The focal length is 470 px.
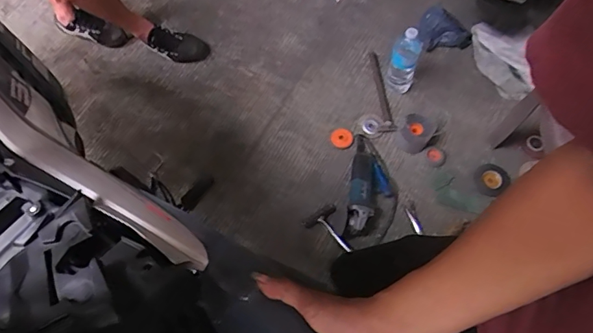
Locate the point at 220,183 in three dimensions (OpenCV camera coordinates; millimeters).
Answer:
(-237, 53, 1473)

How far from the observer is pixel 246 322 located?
477mm

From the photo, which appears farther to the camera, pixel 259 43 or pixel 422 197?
pixel 259 43

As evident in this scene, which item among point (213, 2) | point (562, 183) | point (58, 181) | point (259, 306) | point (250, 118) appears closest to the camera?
point (562, 183)

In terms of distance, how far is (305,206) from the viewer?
1.358m

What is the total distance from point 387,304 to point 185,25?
1.500m

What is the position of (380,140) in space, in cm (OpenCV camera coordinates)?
(25.5, -8.0, 143.6)

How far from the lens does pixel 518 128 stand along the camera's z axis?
1352 millimetres

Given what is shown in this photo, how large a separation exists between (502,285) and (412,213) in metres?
0.988

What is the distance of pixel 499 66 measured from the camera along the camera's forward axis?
1.477 meters

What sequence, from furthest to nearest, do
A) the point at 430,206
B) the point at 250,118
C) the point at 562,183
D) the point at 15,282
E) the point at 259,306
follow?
the point at 250,118
the point at 430,206
the point at 15,282
the point at 259,306
the point at 562,183

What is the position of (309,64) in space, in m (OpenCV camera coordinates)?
(0.042, -0.339, 1.572)

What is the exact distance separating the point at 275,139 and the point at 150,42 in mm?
564

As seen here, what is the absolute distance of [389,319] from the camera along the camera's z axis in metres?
0.400

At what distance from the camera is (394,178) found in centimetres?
139.6

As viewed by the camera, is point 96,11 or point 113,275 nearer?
point 113,275

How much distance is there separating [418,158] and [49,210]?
3.442 feet

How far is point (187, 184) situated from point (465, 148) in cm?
86.4

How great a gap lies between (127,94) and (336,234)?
0.830 metres

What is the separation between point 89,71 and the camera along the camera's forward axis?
1.625m

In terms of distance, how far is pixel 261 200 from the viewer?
4.616 ft

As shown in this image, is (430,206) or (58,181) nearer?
(58,181)

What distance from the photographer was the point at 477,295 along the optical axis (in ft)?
1.242
